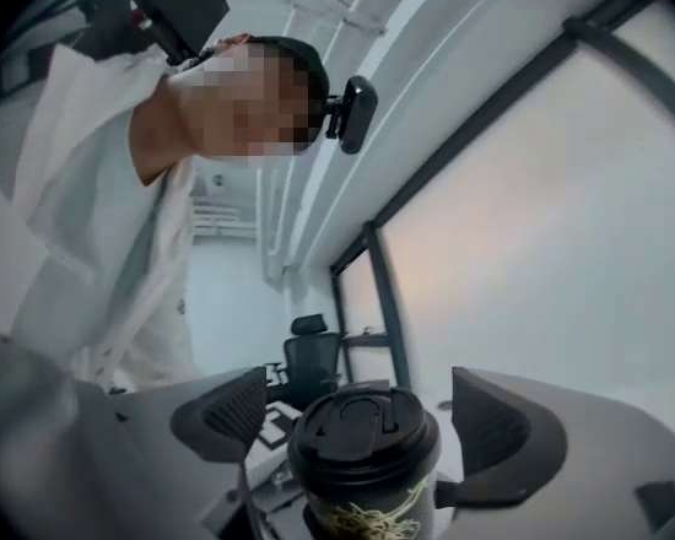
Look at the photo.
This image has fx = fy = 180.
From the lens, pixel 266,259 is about 2.29 m away.
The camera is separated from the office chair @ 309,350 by 1.43 m.
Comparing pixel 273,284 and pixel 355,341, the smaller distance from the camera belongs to pixel 355,341.
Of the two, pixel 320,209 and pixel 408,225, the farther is pixel 320,209.
